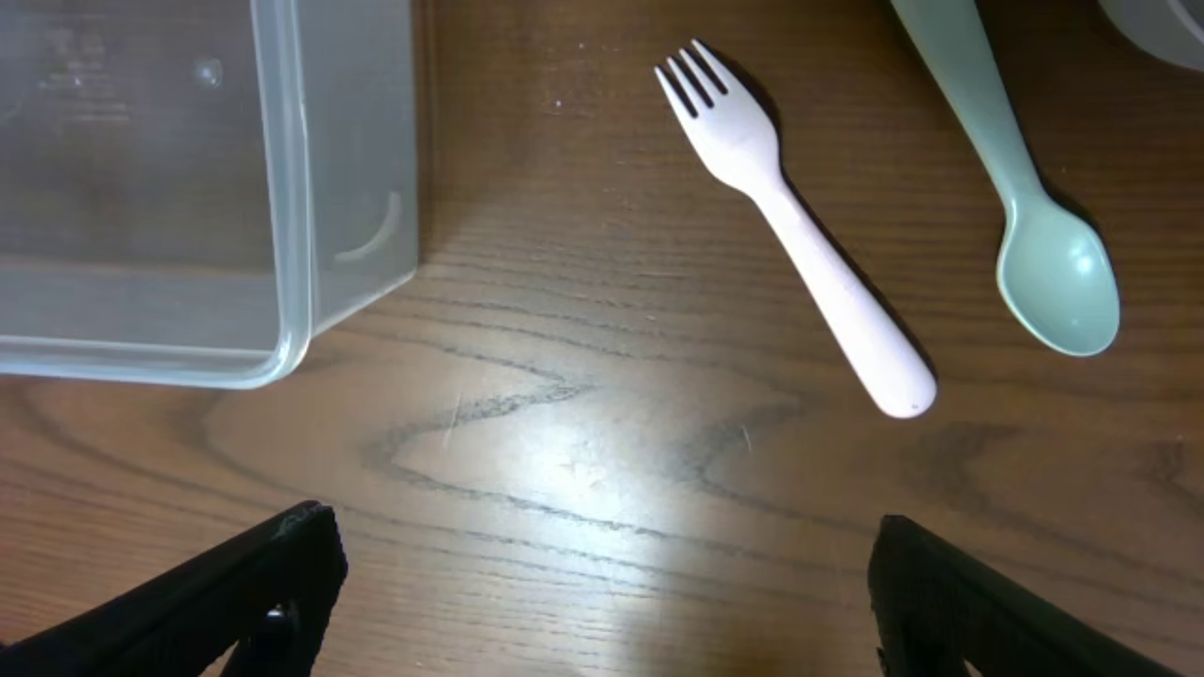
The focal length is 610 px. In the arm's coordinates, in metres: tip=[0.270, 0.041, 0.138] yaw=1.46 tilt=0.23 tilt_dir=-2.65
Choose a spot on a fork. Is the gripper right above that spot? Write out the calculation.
Fork: pixel (721, 115)
Where the gripper would land: (649, 333)
Gap right in the image ~ 0.024 m
Gap up in the image ~ 0.080 m
Image right, in the arm's axes = (cos(yaw), sin(yaw)) = (cos(1.46), sin(1.46)) = (0.111, 0.994)
Image up, in the arm's axes = (-sin(yaw), cos(yaw)) = (-0.994, 0.111)
Move = gap right * image right + gap up * image up = 0.024 * (0.111, 0.994) + 0.080 * (-0.994, 0.111) = (-0.077, 0.033) m
New position = tip + move = (0.270, 0.041) + (-0.077, 0.033) = (0.193, 0.074) m
Distance to move = sqrt((-0.077)**2 + 0.033**2) = 0.084 m
Lined up (within 0.02 m)? 0.084 >= 0.02, so no
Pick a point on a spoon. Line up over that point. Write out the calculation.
Spoon: pixel (1056, 279)
Where the gripper would land: (649, 333)
Gap right in the image ~ 0.138 m
Gap up in the image ~ 0.026 m
Image right, in the arm's axes = (cos(yaw), sin(yaw)) = (cos(1.46), sin(1.46)) = (0.111, 0.994)
Image up, in the arm's axes = (-sin(yaw), cos(yaw)) = (-0.994, 0.111)
Move = gap right * image right + gap up * image up = 0.138 * (0.111, 0.994) + 0.026 * (-0.994, 0.111) = (-0.011, 0.140) m
New position = tip + move = (0.270, 0.041) + (-0.011, 0.140) = (0.259, 0.181) m
Distance to move = sqrt((-0.011)**2 + 0.140**2) = 0.140 m
Lined up before moving (within 0.02 m)? 0.140 >= 0.02, so no
